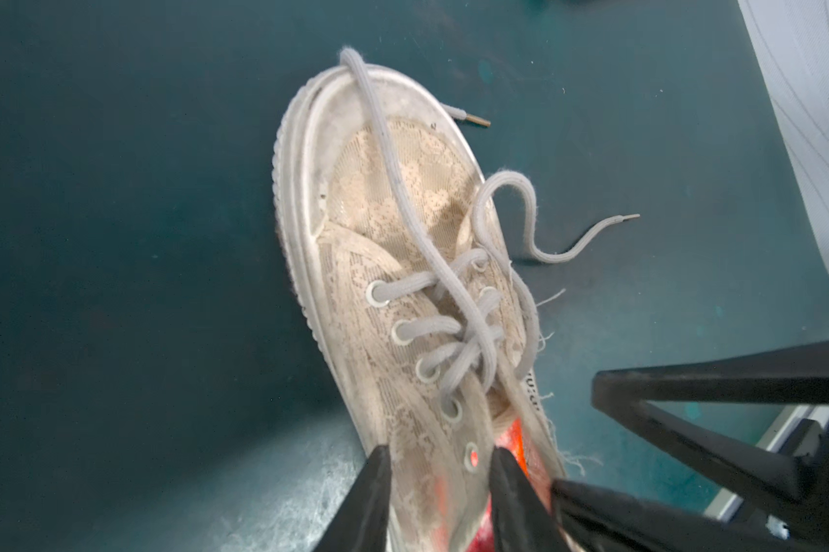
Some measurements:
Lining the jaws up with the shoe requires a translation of 1.0 centimetres to the left and 3.3 centimetres up.
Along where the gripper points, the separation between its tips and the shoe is 3.8 centimetres.
